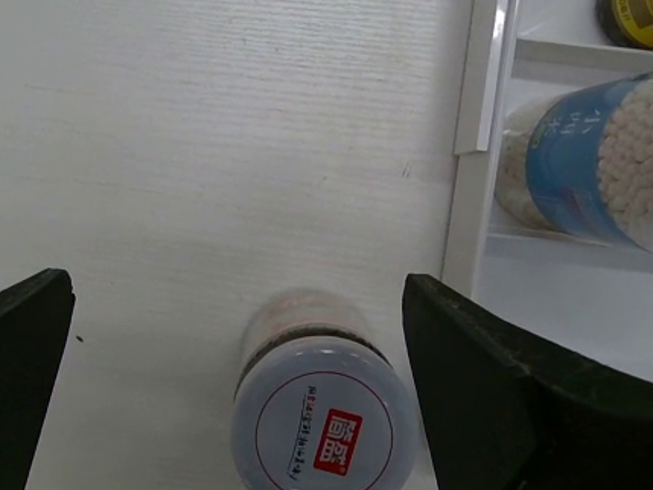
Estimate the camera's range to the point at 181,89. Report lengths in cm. approximately 27.0 cm
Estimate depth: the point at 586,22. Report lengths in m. approximately 0.278 m
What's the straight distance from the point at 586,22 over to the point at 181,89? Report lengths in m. approximately 0.186 m
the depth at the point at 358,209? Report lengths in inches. approximately 11.2 in
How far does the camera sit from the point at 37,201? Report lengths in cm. approximately 26.9 cm
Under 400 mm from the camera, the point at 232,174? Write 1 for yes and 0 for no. 1
